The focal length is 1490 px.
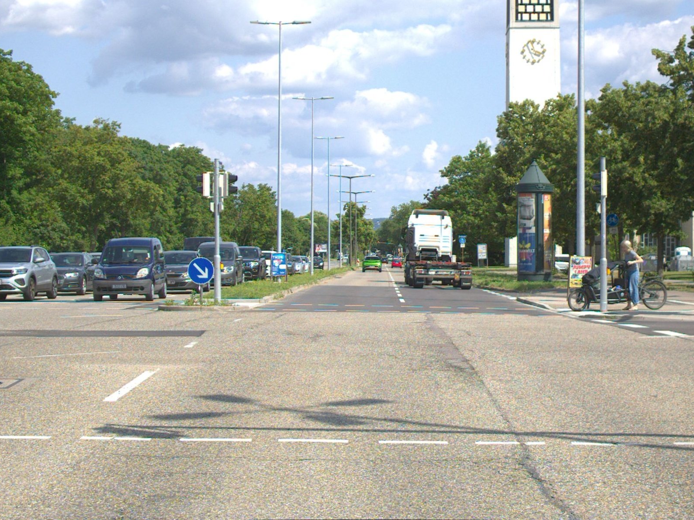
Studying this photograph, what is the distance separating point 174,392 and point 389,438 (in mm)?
3297

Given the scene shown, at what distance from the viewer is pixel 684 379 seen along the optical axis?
14983 mm

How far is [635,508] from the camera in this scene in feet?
27.3

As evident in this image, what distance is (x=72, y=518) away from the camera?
7.87 m

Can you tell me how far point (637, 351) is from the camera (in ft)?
60.6

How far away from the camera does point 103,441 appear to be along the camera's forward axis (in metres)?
10.6

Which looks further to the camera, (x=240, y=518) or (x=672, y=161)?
(x=672, y=161)

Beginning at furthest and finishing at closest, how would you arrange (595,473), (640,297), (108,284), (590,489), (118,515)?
(108,284) → (640,297) → (595,473) → (590,489) → (118,515)

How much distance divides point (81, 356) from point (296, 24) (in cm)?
4148

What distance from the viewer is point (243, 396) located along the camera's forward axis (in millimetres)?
13445

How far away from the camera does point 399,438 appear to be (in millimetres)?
10880

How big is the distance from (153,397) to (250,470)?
13.0 ft

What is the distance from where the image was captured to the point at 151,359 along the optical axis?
17.0 meters

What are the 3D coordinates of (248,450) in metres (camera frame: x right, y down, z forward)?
(-0.67, 1.30, 10.21)

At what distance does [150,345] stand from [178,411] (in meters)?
6.91

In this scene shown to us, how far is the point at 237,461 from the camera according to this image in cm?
969

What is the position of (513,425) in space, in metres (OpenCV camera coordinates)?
(1.31, 1.30, 11.71)

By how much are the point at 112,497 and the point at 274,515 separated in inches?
42.3

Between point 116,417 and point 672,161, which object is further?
point 672,161

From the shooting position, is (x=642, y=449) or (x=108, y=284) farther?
(x=108, y=284)

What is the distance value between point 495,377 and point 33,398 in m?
4.80

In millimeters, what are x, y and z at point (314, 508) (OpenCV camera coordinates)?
(-178, 1360, 8194)

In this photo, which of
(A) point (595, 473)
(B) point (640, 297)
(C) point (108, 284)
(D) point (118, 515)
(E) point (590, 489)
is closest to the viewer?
(D) point (118, 515)
